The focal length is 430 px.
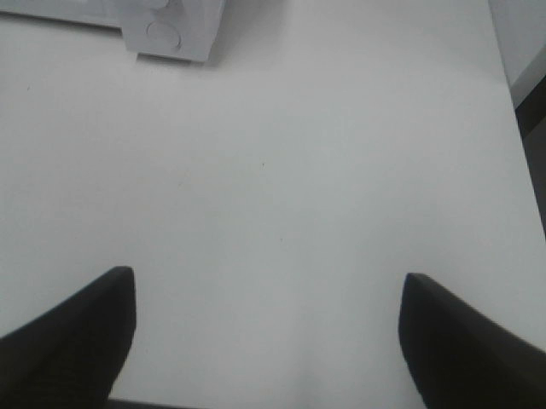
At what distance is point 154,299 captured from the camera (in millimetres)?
362

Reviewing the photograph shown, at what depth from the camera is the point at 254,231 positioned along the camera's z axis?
1.311ft

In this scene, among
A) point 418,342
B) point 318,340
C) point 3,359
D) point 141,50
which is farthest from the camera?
point 141,50

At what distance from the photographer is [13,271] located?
1.217 feet

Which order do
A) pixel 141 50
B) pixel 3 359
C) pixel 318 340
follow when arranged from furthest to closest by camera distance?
pixel 141 50 > pixel 318 340 > pixel 3 359

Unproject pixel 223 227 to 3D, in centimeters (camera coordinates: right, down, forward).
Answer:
(-4.7, 3.7, 40.0)

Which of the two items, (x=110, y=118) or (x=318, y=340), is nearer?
(x=318, y=340)

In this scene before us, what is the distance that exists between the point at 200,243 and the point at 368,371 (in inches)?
7.01

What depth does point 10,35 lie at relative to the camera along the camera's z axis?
51.2cm

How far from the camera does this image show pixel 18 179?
415 mm

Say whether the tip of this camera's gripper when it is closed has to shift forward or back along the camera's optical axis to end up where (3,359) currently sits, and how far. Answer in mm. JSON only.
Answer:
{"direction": "back", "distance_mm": 52}

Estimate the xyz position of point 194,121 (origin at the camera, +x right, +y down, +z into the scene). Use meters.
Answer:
(-0.085, -0.073, 0.464)

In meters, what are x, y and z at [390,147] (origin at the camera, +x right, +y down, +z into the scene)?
(0.126, -0.044, 0.462)

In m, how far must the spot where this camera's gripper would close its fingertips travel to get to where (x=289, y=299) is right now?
0.256

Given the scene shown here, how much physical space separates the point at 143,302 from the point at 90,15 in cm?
30.0

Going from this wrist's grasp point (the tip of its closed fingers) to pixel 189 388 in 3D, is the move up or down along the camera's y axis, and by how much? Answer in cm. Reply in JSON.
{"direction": "down", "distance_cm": 12.2}

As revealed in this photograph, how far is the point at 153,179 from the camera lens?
0.423 metres

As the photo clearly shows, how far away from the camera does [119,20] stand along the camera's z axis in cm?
44.3

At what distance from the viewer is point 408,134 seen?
1.554 ft

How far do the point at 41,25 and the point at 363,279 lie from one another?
0.478 meters

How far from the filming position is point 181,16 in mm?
433

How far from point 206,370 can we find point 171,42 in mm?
330

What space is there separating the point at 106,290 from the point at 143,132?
379mm

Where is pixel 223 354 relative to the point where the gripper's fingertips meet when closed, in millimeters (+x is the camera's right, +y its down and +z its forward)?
(-40, 101, 221)

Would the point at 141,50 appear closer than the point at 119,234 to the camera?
No

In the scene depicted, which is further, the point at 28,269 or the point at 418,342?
the point at 28,269

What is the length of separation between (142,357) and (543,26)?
0.528m
